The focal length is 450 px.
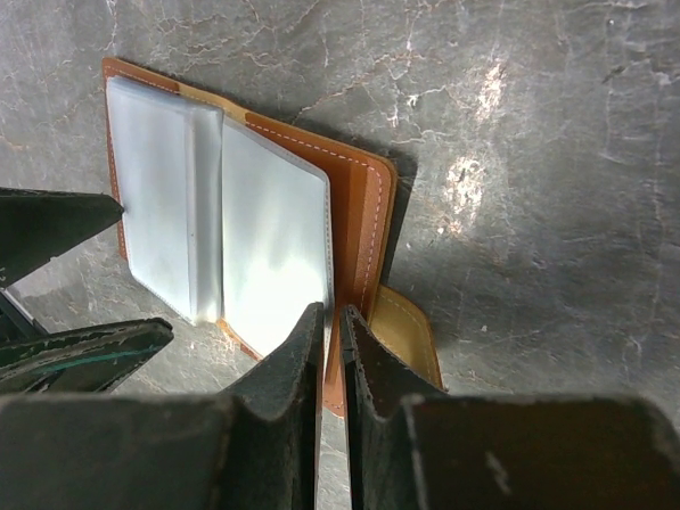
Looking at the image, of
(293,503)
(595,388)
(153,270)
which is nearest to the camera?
(293,503)

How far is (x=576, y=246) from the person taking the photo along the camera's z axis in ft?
0.345

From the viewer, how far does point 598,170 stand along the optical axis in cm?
9.8

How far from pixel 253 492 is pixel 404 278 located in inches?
4.04

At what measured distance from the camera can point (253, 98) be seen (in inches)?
6.09

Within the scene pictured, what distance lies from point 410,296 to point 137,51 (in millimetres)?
155

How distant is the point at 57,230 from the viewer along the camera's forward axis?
0.193 meters

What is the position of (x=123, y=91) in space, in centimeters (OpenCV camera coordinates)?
(-9.1, -6.8, 18.6)

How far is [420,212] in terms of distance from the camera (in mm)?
128

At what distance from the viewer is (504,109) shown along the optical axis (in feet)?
0.347

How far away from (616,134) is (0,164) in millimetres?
411

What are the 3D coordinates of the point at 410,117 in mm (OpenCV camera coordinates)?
(19, -37, 121)

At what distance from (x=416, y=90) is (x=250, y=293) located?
10.3 centimetres

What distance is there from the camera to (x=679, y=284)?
9.5 centimetres

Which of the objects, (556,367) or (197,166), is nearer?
(556,367)

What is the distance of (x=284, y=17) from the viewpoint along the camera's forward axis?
0.137 meters

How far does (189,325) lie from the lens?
0.234 m

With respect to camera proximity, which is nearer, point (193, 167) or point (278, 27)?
point (278, 27)

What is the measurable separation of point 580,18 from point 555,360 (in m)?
0.081

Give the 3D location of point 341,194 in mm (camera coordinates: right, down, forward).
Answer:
(0, -18, 136)

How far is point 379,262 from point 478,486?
0.107 meters

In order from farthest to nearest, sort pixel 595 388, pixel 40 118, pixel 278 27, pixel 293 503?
pixel 40 118 > pixel 278 27 > pixel 595 388 > pixel 293 503

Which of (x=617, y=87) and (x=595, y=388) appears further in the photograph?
(x=595, y=388)
